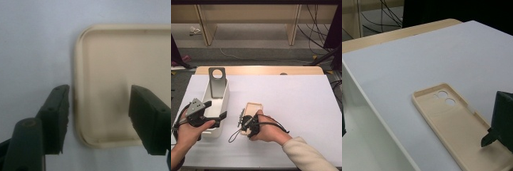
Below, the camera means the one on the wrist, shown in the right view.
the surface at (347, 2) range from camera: 145.3 centimetres
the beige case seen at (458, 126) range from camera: 27.1 centimetres
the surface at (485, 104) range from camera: 32.1 centimetres
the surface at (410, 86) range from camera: 32.6 centimetres
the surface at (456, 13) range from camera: 136.2 centimetres
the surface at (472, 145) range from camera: 24.9 centimetres
